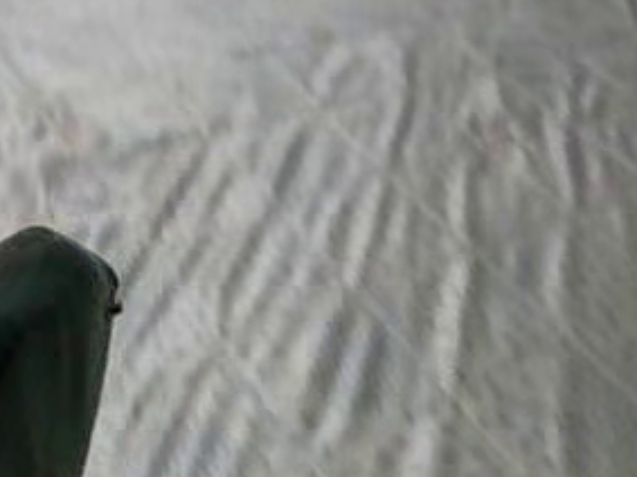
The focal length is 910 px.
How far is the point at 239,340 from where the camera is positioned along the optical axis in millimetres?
552

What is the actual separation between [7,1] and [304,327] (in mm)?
471

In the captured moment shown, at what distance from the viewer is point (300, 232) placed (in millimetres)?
633

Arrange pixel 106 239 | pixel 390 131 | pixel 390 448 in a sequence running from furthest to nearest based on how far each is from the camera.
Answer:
pixel 390 131 → pixel 106 239 → pixel 390 448

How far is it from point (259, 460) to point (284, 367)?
0.219 feet

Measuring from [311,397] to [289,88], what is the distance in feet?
1.073

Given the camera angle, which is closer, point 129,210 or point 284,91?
point 129,210

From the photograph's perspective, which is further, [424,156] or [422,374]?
[424,156]

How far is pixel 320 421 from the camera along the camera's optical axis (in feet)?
1.680

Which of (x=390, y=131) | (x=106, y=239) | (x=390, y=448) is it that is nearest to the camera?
(x=390, y=448)

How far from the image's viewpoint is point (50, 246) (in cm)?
9.1

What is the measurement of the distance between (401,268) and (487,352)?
0.085 meters

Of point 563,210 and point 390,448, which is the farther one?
point 563,210

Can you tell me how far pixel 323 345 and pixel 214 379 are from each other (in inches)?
2.73

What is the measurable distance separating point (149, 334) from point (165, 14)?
0.396m

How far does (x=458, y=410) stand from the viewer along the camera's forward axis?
1.728 feet

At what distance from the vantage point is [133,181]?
2.160 feet

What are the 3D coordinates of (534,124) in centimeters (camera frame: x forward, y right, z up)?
(76.4, 18.0, 9.4)

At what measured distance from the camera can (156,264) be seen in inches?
23.44

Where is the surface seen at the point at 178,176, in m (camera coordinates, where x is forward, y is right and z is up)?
(0.667, -0.101, 0.044)

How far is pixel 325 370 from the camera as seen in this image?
0.541 metres

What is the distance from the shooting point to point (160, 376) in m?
0.526

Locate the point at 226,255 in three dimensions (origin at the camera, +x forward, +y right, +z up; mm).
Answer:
(608, -61, -12)
